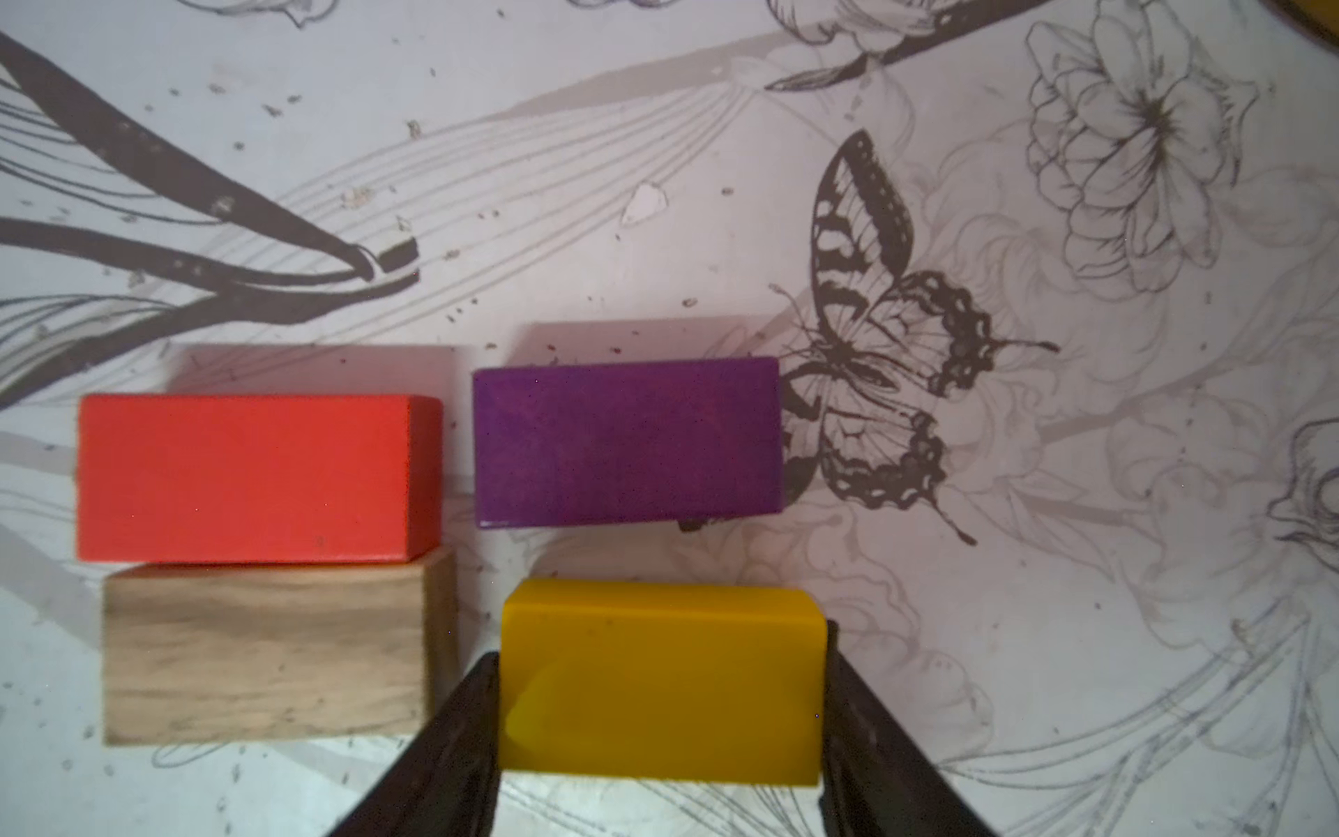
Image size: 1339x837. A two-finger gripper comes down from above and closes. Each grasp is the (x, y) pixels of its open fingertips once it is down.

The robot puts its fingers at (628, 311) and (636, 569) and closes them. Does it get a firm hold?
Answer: Yes

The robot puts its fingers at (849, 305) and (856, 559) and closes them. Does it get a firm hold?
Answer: No

